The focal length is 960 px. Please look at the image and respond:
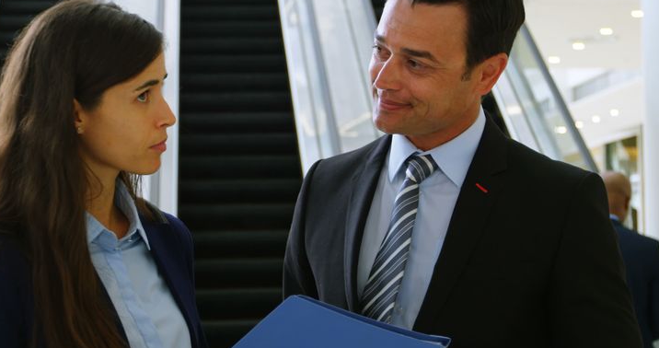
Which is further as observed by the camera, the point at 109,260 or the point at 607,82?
the point at 607,82

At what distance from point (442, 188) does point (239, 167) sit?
5330 mm

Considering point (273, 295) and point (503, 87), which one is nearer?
point (273, 295)

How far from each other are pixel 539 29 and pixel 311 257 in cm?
1367

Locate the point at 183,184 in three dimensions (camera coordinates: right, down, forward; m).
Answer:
(-1.07, 0.08, 7.00)

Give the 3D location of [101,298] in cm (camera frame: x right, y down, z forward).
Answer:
(-46, 25, 191)

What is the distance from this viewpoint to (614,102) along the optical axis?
75.0 feet

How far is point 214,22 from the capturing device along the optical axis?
30.5ft

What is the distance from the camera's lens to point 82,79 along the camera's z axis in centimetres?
194

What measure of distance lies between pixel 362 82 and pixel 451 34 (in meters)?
5.44

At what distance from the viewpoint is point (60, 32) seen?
6.35 feet

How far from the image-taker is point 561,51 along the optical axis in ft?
56.5

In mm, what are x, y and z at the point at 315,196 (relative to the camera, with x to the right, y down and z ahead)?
(-33, 51, 2183)

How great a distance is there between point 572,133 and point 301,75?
249 centimetres

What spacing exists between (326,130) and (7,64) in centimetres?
484

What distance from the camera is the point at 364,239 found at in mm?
2040

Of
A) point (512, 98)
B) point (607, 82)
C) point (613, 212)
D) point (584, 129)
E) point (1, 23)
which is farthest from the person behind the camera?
point (584, 129)

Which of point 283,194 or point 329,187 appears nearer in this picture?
point 329,187

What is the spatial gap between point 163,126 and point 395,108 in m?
0.49

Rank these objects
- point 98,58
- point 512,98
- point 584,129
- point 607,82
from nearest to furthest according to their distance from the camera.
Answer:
point 98,58
point 512,98
point 607,82
point 584,129

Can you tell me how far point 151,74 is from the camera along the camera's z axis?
201 cm

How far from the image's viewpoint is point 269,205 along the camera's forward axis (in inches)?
268

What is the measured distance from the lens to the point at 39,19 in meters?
1.99
